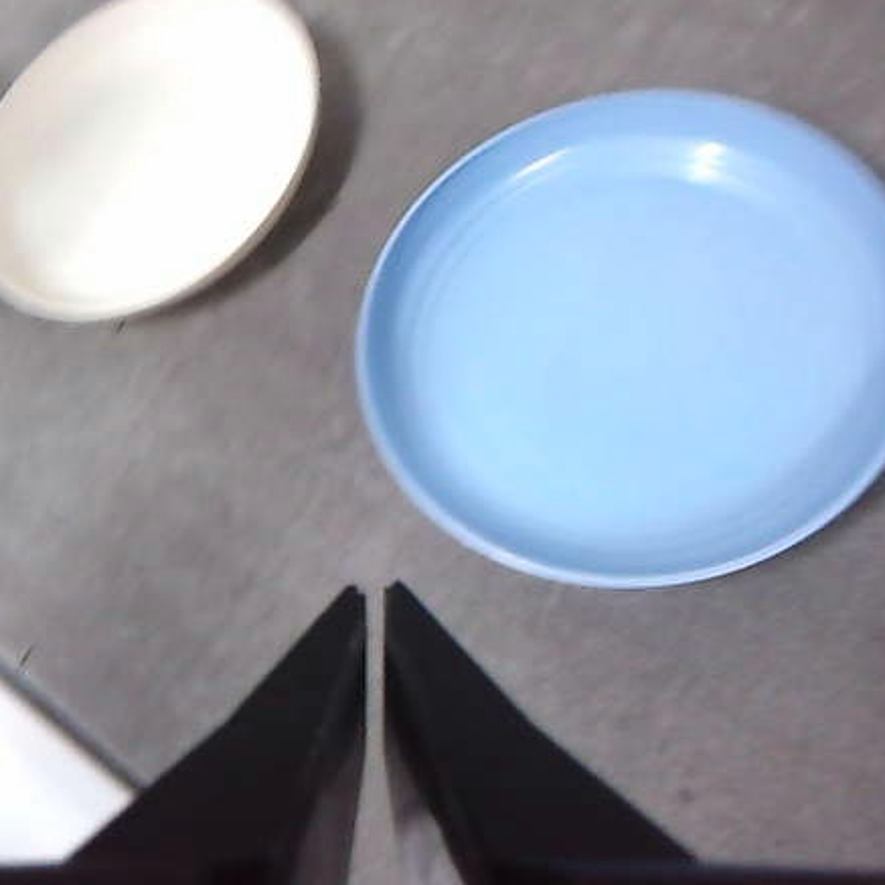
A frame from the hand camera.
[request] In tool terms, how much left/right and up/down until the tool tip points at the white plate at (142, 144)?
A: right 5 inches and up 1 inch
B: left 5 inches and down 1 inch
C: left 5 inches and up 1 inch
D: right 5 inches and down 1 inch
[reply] C
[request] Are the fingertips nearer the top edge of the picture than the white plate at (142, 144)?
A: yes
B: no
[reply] B
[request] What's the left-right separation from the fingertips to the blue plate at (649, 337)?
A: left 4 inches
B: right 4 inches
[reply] B
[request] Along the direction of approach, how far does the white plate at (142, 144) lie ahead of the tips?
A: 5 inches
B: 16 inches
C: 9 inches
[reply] B
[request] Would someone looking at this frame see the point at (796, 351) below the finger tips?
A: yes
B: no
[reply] B
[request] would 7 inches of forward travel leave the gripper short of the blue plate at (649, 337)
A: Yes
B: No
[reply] A
